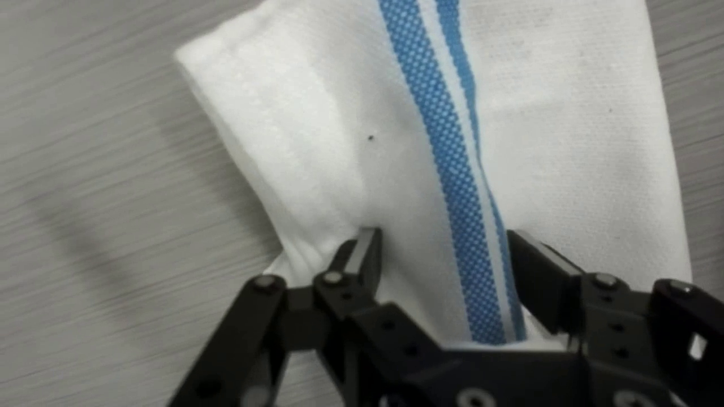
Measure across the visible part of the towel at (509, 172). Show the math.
Actual size ≈ 15.7 cm
Opposite edges: (241, 172), (676, 172)
Size in pixels = 676 − 241 = 435 px
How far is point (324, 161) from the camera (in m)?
0.14
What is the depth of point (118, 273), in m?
0.18
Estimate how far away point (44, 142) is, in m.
0.17
